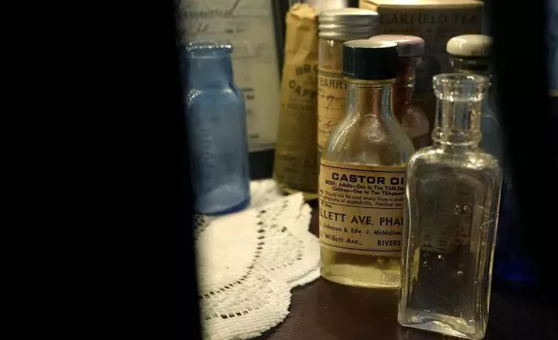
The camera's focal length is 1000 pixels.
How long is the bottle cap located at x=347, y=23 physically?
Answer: 3.7 cm
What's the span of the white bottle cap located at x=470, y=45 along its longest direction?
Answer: 2.5 cm
